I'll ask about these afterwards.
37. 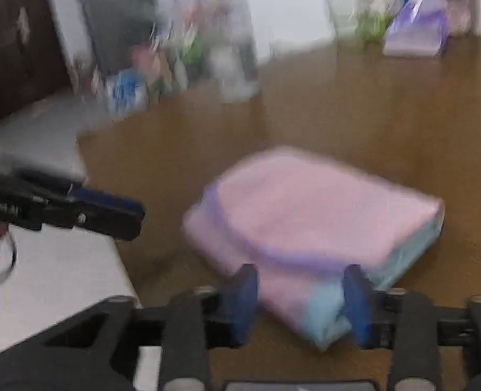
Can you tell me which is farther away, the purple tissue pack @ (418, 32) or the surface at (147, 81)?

surface at (147, 81)

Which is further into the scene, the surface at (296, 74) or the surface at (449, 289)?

surface at (296, 74)

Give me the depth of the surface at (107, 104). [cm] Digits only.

298.2

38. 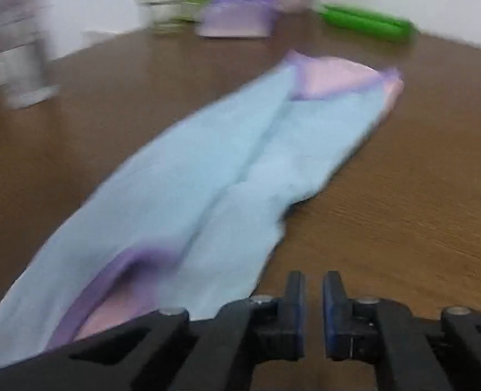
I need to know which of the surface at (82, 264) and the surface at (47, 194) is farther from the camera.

surface at (47, 194)

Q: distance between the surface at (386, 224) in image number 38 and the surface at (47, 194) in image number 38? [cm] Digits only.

25.7

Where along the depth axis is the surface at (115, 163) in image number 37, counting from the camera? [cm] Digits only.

47.4

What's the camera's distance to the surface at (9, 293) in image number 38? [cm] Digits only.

22.3

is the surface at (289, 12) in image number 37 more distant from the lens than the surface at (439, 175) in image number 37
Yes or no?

Yes.

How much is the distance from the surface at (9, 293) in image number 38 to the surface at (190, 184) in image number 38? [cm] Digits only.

15.0

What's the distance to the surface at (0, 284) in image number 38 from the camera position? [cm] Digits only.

23.6

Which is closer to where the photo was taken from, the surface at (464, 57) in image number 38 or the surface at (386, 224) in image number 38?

surface at (386, 224) in image number 38

